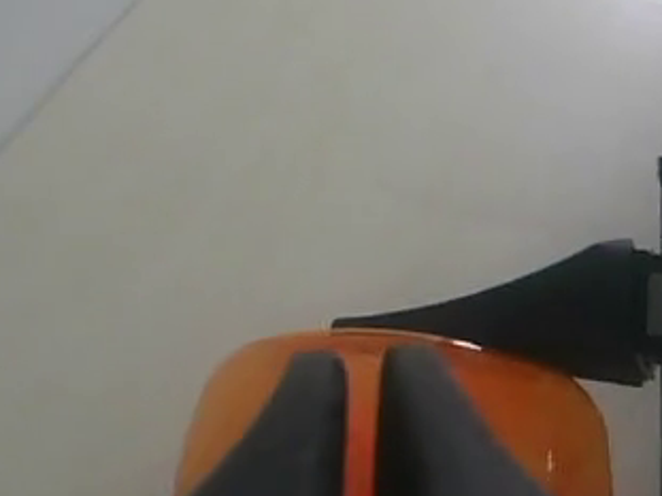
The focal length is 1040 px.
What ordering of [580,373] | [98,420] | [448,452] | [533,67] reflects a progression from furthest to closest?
[533,67] → [98,420] → [580,373] → [448,452]

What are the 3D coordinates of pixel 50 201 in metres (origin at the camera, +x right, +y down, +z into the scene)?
(-0.139, -0.024, 0.526)

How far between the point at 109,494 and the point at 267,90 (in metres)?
0.242

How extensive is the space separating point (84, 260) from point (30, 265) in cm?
2.4

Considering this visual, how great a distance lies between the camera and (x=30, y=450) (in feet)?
1.435

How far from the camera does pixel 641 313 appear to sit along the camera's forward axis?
0.769 feet

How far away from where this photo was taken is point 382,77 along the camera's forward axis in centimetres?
57.8

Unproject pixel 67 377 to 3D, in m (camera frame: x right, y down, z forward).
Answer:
(-0.113, 0.055, 0.459)

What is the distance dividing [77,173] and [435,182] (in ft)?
0.595

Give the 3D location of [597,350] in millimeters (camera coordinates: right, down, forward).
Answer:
(60, 23, 236)

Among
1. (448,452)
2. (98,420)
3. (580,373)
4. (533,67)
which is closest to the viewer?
(448,452)

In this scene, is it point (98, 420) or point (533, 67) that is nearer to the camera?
point (98, 420)

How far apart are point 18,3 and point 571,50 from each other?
0.300 meters

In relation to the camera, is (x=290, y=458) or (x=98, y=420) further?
(x=98, y=420)

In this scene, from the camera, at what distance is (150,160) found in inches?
21.29

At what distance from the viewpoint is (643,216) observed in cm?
50.7

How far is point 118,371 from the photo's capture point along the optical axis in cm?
46.0

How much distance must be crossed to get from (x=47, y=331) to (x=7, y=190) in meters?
0.092

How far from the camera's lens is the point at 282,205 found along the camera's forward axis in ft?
1.703

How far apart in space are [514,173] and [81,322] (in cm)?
22.2

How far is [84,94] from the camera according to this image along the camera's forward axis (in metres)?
0.574

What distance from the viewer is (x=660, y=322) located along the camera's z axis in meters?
0.234
